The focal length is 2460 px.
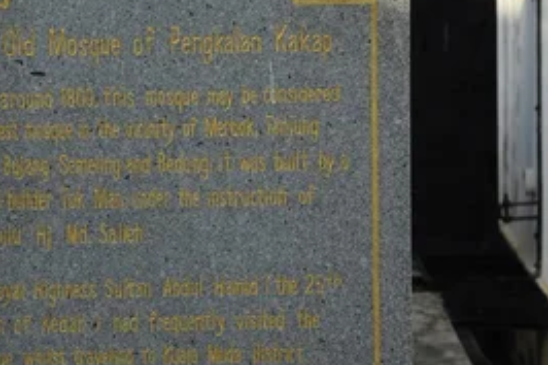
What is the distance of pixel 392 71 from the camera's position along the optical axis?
20.2 feet

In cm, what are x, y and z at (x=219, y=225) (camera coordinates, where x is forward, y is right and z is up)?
(616, -14, -11)

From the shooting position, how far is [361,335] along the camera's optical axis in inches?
243

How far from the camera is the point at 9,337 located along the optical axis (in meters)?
6.16

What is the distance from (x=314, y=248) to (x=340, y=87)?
409 mm

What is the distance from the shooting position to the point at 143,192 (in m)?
6.16

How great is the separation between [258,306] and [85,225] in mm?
480

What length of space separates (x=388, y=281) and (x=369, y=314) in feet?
0.31

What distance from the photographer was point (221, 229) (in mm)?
6159

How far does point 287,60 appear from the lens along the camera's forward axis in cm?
613

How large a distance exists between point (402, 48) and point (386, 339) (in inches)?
28.8

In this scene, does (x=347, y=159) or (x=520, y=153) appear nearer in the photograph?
(x=347, y=159)

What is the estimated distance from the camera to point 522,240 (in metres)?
13.5

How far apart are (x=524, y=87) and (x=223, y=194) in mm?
7274

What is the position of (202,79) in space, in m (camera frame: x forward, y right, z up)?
(6.13, -0.18, 0.26)

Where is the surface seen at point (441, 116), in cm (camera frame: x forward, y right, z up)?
(1335, 91, 36)

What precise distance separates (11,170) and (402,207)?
0.99 metres

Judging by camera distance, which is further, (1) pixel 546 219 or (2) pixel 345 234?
(1) pixel 546 219

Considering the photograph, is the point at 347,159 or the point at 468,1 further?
the point at 468,1

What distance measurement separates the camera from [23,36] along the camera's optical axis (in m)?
6.12

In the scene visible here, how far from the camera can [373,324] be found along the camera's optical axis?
20.3 feet
